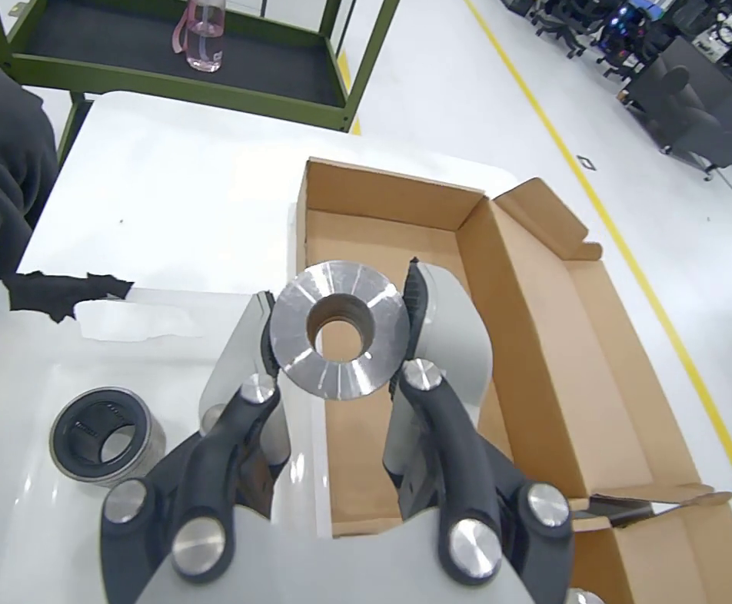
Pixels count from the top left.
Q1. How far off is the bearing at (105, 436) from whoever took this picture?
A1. 8.9 inches.

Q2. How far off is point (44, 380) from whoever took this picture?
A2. 10.1 inches.

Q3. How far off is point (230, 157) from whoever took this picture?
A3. 16.7 inches.

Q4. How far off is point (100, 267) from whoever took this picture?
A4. 12.4 inches.

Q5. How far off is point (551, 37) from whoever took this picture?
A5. 134.0 inches.

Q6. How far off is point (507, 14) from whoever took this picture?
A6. 127.9 inches.

